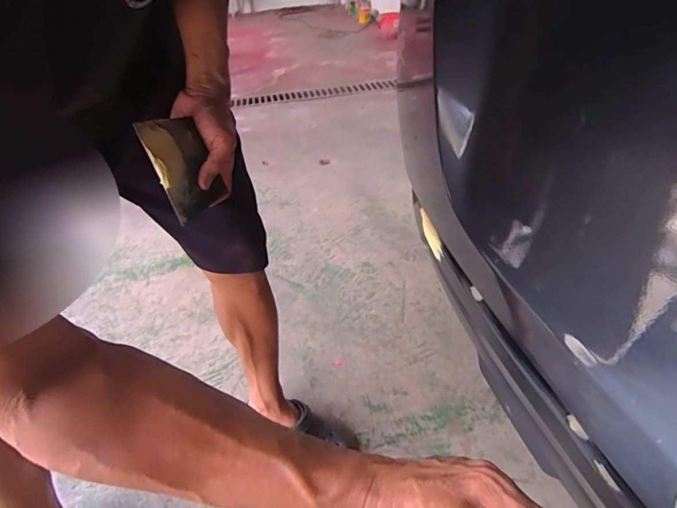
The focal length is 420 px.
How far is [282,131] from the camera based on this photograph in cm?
235.6

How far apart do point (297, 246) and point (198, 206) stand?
2.996ft

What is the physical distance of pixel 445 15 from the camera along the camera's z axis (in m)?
0.354

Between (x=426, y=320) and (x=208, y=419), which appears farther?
(x=426, y=320)

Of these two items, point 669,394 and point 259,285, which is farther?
point 259,285

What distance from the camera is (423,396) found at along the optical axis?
0.940 m

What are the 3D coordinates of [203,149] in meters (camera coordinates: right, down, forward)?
(-0.171, -0.130, 0.519)

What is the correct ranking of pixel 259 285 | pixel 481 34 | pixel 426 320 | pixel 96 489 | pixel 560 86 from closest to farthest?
pixel 560 86, pixel 481 34, pixel 259 285, pixel 96 489, pixel 426 320

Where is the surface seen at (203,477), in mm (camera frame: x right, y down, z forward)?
(-84, 140, 257)

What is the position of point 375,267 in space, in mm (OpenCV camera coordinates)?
(112, 43, 1313)

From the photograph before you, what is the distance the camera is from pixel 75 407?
0.801 feet

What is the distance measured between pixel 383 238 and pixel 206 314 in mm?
628

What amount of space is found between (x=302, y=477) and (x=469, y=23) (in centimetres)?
35.7

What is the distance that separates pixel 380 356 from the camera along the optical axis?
1032 mm

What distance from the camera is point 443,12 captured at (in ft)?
1.164

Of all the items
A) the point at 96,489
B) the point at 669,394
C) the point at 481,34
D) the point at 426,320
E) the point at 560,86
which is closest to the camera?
the point at 669,394

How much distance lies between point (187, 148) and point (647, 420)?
0.494 m

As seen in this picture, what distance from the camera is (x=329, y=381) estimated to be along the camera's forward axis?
3.201 ft

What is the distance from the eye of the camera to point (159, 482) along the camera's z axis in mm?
250

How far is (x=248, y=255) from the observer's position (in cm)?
61.0

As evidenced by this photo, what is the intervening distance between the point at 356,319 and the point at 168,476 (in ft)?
2.936

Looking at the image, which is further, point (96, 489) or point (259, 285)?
point (96, 489)

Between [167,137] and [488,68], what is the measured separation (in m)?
0.351
